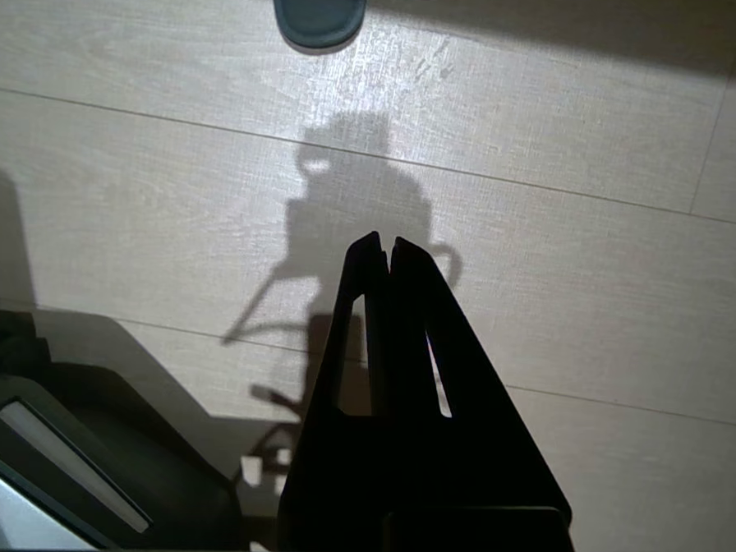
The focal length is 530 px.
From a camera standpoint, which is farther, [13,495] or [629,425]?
[629,425]

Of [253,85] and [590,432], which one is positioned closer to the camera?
[253,85]

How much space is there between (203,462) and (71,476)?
0.777ft

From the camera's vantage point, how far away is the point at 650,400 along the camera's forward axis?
0.539 metres

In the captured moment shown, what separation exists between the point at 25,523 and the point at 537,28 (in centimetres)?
52.2

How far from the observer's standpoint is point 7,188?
47.9cm

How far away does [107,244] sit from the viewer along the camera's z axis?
492 mm

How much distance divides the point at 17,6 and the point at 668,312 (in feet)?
2.174

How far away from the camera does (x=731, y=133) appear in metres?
0.490

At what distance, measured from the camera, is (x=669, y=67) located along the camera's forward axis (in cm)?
47.7

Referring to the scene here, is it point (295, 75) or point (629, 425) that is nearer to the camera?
point (295, 75)

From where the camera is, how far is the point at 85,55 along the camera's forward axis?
1.507ft

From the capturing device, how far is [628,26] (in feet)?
1.538

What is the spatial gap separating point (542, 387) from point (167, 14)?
0.493 metres

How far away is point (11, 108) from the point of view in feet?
1.527

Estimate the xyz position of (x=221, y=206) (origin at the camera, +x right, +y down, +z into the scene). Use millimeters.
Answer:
(-137, -65, 489)

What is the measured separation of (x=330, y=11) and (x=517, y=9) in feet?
0.539

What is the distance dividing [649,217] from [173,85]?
0.454m

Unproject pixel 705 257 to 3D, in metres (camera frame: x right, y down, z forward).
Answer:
(0.320, -0.018, 0.512)

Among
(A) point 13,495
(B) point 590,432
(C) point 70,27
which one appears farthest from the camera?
(B) point 590,432

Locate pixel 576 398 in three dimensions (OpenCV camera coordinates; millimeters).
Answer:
(207, 122, 536)

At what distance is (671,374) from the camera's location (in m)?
0.535

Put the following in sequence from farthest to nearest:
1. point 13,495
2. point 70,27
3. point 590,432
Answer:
point 590,432
point 70,27
point 13,495
